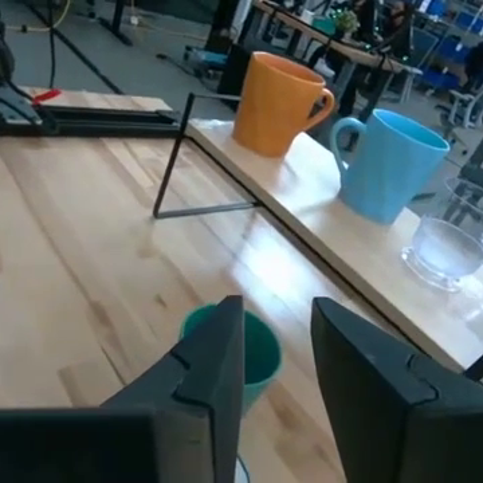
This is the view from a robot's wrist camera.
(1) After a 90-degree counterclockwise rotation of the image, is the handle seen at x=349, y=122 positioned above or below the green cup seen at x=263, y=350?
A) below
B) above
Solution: B
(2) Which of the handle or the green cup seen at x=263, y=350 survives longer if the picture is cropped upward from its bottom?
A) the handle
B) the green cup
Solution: A
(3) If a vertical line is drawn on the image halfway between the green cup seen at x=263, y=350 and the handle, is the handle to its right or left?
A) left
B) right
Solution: B
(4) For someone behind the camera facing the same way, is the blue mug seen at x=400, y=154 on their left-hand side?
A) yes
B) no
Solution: B
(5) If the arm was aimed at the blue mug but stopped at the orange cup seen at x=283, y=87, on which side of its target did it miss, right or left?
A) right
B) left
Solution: B
